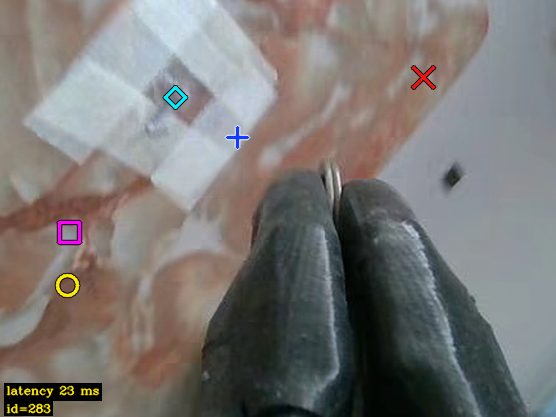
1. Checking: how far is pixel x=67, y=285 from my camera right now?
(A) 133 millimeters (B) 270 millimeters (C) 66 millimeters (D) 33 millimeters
B
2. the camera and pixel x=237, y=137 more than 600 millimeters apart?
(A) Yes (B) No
B
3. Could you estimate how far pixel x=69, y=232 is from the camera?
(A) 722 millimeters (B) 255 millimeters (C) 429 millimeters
B
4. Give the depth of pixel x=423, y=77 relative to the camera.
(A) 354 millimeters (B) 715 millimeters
A
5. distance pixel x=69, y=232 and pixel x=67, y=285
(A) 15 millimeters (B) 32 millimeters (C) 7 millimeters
B
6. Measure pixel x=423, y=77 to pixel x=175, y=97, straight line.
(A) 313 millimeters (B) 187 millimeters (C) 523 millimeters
B
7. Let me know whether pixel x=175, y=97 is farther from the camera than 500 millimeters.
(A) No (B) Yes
A
